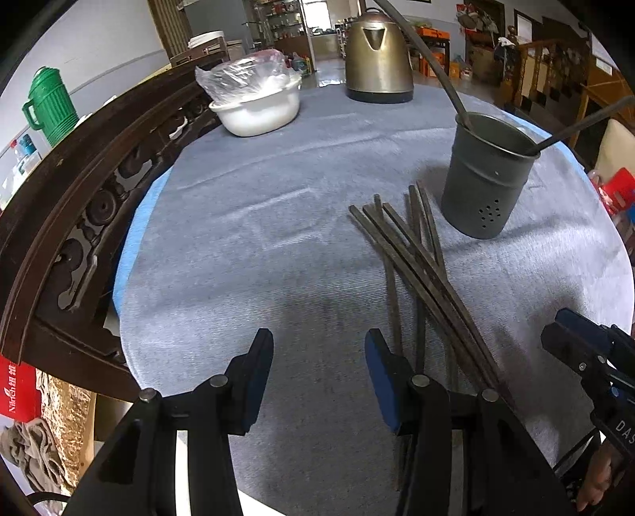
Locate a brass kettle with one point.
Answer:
(377, 52)

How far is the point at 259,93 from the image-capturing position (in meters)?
0.305

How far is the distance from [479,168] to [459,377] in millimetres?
155

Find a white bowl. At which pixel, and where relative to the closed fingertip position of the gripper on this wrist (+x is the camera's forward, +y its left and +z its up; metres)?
[258, 107], offset (0.196, 0.096, 0.307)

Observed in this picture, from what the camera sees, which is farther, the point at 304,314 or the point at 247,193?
the point at 247,193

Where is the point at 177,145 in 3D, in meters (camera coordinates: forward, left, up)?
(0.435, 0.321, 0.293)

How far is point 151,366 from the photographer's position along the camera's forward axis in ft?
0.573

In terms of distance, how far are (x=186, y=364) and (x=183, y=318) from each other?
0.145 ft

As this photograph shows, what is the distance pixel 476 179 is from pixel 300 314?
17.8 centimetres

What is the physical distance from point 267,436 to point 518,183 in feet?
0.875

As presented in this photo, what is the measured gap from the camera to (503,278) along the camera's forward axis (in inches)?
6.64

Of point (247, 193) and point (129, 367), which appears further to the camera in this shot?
point (247, 193)

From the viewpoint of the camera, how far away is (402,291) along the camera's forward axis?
0.182 metres

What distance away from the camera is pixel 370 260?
0.657ft

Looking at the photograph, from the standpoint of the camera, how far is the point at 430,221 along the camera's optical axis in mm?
208

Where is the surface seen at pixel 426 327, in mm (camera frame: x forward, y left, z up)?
(162, -80, -40)

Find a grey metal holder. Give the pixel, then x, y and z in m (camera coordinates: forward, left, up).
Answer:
[484,187], at (0.151, -0.133, 0.068)

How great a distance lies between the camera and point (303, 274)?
204 millimetres

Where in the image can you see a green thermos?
(50, 107)

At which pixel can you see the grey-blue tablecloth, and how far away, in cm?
(254,246), 23.0 cm

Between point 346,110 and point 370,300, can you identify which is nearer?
point 370,300

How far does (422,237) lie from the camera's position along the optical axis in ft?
0.668
